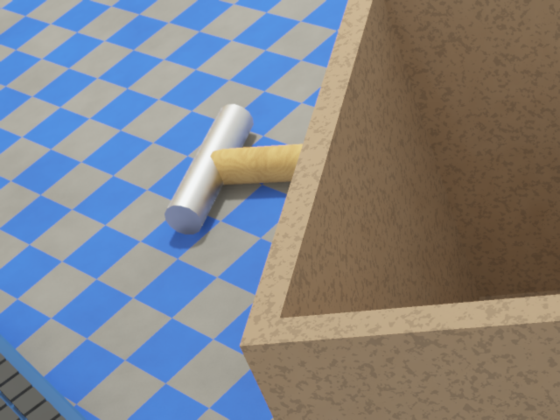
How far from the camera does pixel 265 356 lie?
537 mm

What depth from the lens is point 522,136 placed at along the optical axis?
0.755m

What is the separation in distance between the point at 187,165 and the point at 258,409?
0.267m

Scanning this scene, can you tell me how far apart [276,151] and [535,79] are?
11.08 inches

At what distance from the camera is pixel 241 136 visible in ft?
3.367

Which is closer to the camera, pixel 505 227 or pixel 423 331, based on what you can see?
pixel 423 331

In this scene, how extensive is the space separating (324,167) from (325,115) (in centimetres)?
3.7

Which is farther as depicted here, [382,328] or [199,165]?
[199,165]

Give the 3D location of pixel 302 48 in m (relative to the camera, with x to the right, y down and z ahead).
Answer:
(0.017, -0.125, 1.120)

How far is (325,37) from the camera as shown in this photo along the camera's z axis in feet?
3.683

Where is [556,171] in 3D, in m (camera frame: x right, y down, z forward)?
(0.147, -0.021, 0.765)

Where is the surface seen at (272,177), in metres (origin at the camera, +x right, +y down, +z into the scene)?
(-0.005, -0.022, 0.980)

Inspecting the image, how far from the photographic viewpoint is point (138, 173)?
1.058 m

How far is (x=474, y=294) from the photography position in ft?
2.714

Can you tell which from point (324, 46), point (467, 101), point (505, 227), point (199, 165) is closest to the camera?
point (467, 101)

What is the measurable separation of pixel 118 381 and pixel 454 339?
1.357 feet

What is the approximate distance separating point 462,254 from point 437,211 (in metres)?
0.050

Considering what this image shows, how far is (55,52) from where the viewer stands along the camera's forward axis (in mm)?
1245

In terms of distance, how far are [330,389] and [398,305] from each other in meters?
0.150

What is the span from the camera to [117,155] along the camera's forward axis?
108.7 centimetres

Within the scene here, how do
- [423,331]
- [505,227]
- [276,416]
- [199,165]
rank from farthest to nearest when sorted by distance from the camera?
[199,165], [505,227], [276,416], [423,331]

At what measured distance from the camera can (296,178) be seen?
1.987 ft
